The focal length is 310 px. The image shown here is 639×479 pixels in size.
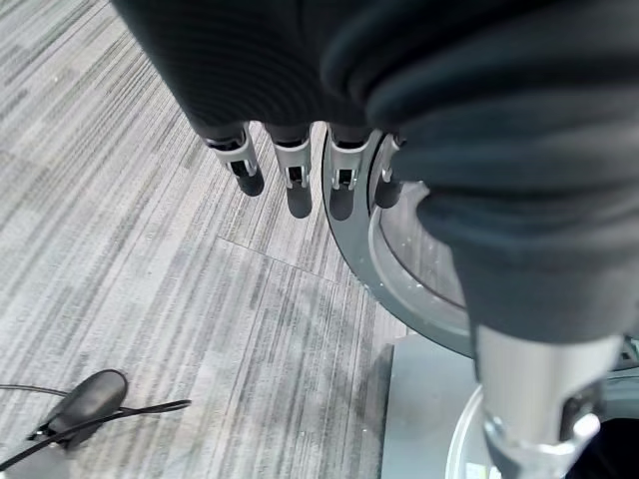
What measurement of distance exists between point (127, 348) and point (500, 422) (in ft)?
1.761

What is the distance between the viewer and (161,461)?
1.501 feet

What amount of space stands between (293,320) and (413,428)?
0.937 ft

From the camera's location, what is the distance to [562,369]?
7.1 centimetres

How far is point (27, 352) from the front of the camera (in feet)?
1.410

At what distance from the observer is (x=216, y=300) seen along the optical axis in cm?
56.7

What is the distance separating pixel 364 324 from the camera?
0.703 m

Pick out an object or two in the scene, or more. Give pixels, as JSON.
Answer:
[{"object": "striped floor", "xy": [149, 259]}]

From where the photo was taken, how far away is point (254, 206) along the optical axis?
682 millimetres

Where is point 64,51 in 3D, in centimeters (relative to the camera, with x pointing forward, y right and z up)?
(61.4, -51.6, 41.1)

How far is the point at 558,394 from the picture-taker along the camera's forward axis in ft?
0.248

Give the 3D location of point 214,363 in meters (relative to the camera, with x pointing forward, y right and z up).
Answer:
(0.530, -0.188, -0.178)

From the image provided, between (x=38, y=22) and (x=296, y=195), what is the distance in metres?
0.837

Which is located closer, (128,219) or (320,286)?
(128,219)

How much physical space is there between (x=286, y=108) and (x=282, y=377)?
567 mm

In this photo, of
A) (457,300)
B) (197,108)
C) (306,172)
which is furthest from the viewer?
(457,300)

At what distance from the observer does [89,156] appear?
56.4 cm
